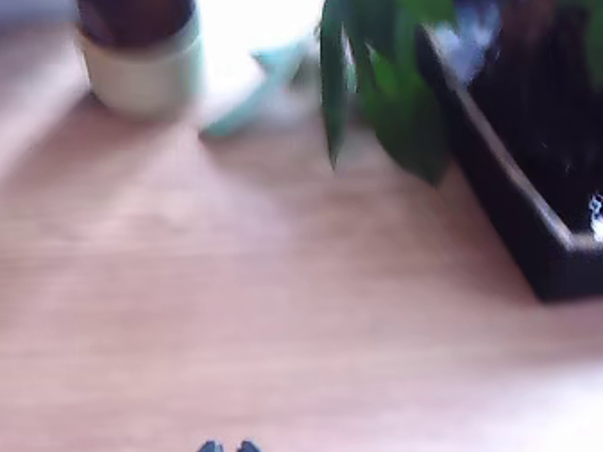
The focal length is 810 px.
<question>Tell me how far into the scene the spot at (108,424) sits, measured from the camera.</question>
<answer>About 300 millimeters.</answer>
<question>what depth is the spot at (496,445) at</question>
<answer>Approximately 301 millimeters.</answer>
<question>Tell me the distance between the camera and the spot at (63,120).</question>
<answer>Its depth is about 419 millimeters.</answer>
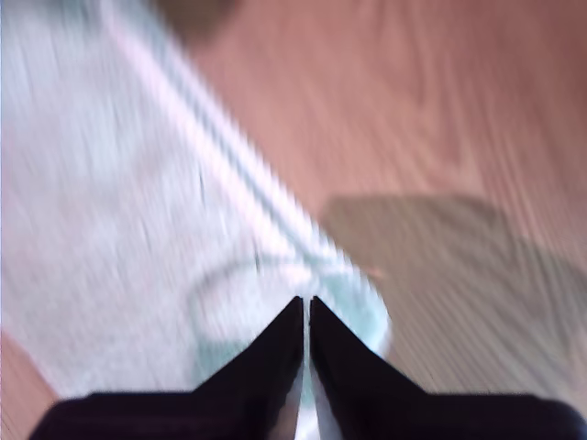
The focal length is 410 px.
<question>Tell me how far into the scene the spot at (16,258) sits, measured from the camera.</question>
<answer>About 196 millimeters.</answer>
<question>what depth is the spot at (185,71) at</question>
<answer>Approximately 193 millimeters.</answer>
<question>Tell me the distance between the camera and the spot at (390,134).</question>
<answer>Its depth is about 209 millimeters.</answer>
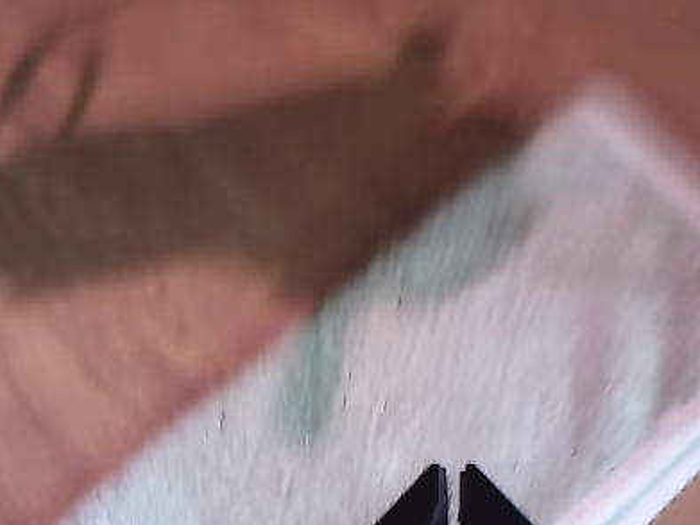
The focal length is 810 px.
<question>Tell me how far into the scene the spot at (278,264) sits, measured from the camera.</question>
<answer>About 336 millimeters.</answer>
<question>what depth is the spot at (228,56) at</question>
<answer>Approximately 392 millimeters.</answer>
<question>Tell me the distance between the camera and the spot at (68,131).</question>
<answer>Its depth is about 382 millimeters.</answer>
